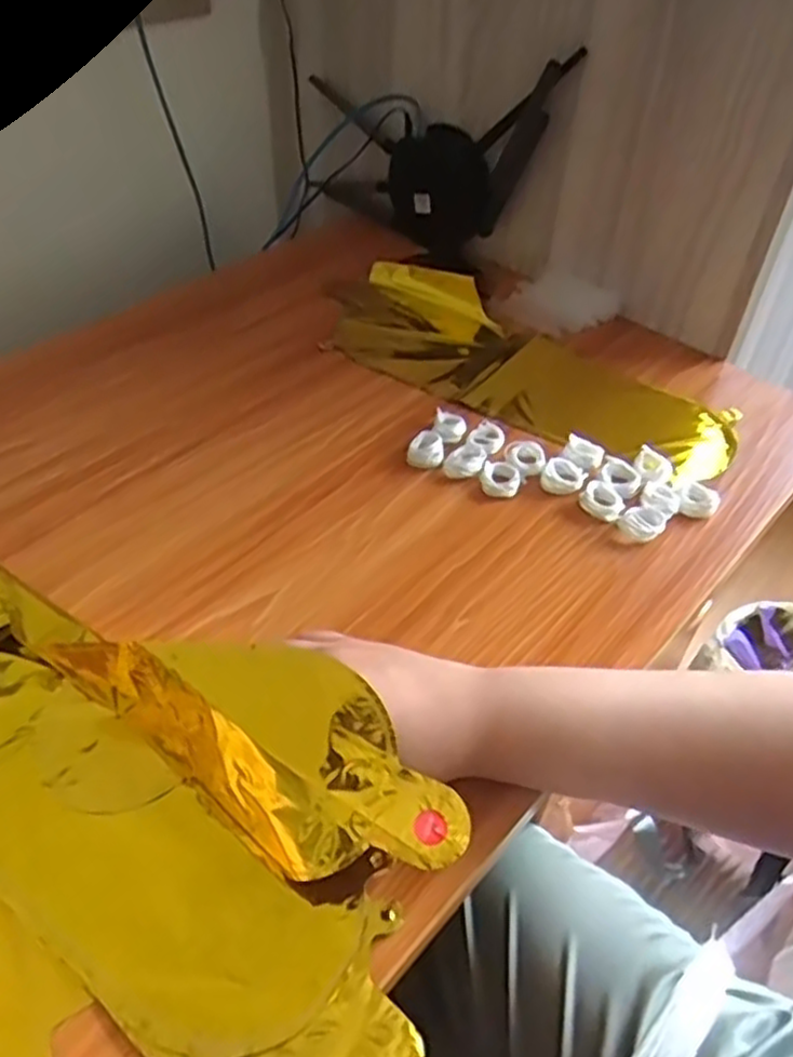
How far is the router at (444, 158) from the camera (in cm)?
77.5
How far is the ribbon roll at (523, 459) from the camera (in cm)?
57.5
